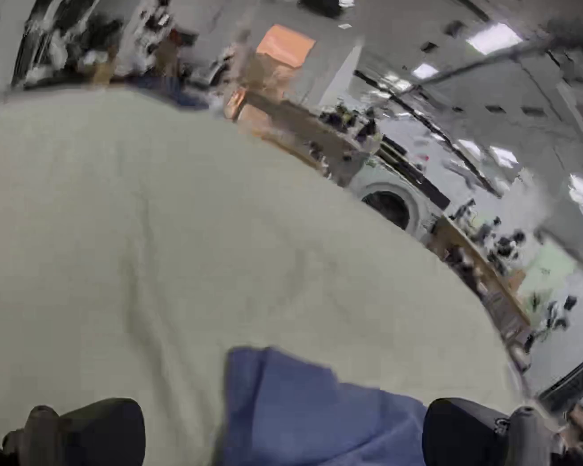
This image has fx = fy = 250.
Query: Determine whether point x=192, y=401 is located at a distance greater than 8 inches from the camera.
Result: No
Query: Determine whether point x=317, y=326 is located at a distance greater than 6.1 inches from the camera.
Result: Yes
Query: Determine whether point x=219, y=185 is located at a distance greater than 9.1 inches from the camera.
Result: Yes
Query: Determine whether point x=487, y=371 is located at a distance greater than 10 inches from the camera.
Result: Yes
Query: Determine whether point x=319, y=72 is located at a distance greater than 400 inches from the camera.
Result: No
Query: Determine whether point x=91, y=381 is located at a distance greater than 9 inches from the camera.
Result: No
